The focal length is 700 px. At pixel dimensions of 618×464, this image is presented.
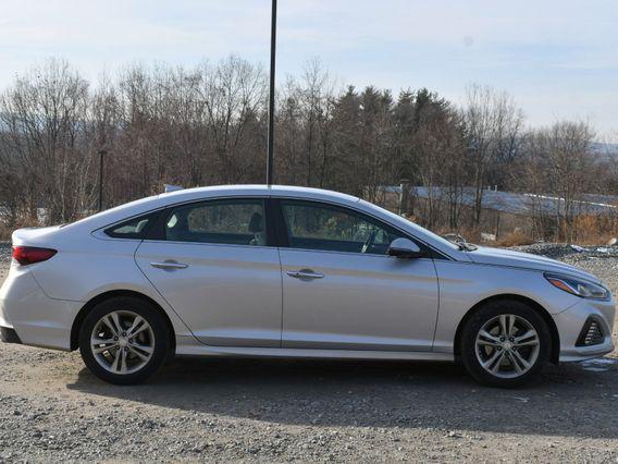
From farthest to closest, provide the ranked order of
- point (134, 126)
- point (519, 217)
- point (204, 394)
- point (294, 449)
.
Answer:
point (519, 217)
point (134, 126)
point (204, 394)
point (294, 449)

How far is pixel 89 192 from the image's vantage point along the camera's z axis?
28.8m

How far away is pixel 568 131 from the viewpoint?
2025 inches

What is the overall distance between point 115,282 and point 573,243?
65.0 feet

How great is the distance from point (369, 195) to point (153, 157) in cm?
1293

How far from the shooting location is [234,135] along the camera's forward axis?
41886mm

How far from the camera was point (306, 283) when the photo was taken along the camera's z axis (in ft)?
18.0

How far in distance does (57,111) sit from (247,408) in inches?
1702

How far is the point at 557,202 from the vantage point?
45.8 metres

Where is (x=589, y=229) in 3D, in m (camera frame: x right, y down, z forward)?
(10.83, -0.11, 27.21)

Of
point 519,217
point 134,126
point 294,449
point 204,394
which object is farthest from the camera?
point 519,217

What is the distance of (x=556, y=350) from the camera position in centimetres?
566

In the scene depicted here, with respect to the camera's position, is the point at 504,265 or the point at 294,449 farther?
the point at 504,265

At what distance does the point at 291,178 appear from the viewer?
42.1 meters

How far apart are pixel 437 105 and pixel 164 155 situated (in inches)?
1229

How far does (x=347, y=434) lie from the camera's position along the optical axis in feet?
15.0

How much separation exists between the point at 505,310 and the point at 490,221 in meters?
46.2

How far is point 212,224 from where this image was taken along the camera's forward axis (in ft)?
18.9

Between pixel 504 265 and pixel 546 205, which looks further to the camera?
pixel 546 205

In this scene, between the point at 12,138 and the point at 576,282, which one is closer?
the point at 576,282

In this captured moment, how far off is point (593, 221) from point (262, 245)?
25631 mm

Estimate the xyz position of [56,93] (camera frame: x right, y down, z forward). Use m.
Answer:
(-16.00, -8.78, 44.36)

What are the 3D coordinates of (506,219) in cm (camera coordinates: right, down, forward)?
(1409, -89, 5019)
